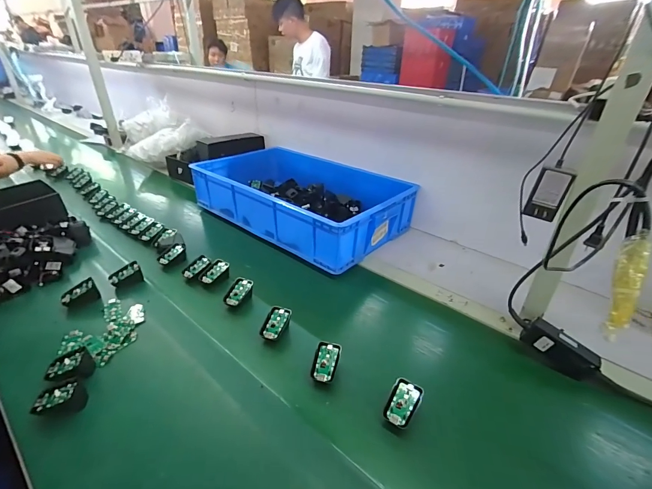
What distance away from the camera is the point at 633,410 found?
1.745 ft

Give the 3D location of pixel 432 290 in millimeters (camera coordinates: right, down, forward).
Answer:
(257, 110, 806)

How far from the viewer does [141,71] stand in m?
1.834

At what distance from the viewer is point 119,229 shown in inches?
40.26

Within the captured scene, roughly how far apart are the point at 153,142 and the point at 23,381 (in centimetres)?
111.0

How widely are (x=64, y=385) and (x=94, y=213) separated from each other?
0.747 metres

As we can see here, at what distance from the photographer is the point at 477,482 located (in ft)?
2.766

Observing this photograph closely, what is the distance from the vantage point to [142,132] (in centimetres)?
172.7

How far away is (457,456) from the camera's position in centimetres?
88.4

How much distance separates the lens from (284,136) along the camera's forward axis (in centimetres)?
135.6

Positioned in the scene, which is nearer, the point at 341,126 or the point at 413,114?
the point at 413,114

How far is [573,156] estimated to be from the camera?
0.515 meters

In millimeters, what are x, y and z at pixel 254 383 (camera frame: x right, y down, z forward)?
(-120, 233, 563)

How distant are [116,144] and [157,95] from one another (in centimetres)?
34.2

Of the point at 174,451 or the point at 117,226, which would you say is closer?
the point at 174,451

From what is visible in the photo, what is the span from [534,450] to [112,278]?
0.983m

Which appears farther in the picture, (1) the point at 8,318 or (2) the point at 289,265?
(2) the point at 289,265

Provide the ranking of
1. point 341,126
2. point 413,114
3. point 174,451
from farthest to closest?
point 341,126, point 413,114, point 174,451

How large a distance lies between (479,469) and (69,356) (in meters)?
0.935

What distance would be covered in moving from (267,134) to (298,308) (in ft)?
2.583

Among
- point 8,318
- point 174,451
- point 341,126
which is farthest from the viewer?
point 341,126

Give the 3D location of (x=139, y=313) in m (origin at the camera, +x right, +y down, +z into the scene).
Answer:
(-0.390, 0.144, 0.704)

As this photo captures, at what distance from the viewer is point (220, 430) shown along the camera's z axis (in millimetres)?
500
